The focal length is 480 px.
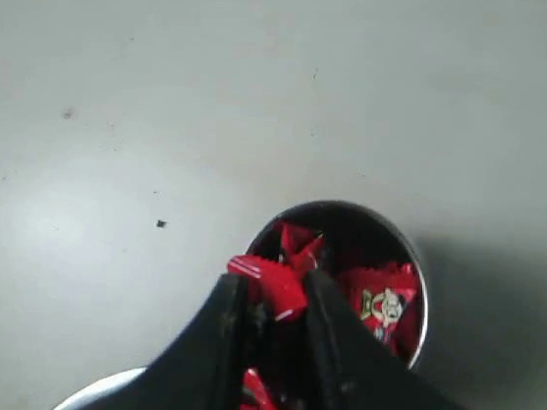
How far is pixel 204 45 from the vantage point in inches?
11.80

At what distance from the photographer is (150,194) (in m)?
0.287

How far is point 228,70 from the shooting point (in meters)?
0.289

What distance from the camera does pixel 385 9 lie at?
0.264 metres

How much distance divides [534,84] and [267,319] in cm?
18.9

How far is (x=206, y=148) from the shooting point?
281 millimetres

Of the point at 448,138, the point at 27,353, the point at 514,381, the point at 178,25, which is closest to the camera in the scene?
the point at 514,381

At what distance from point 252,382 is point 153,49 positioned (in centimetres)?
24.8

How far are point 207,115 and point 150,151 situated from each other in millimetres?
42

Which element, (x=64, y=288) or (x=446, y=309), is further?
(x=64, y=288)

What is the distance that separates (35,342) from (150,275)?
0.081 meters

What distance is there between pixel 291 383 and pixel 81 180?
23.1 centimetres

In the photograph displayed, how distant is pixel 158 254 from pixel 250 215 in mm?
58

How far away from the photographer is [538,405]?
0.658 ft

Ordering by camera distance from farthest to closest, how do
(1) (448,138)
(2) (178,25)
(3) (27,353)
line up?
(2) (178,25) > (3) (27,353) > (1) (448,138)

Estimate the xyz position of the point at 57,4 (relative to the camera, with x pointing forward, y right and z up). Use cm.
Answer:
(35.3, -15.9, 14.7)

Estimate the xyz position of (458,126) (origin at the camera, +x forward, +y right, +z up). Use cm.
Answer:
(23.6, 9.1, 3.9)

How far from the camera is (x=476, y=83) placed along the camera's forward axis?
0.238 metres

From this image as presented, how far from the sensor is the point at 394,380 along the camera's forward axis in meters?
0.074

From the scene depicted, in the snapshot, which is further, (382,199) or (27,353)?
(27,353)

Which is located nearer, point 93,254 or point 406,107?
point 406,107

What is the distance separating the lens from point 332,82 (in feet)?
0.868

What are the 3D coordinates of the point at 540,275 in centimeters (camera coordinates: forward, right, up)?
(21.1, 11.5, -3.0)
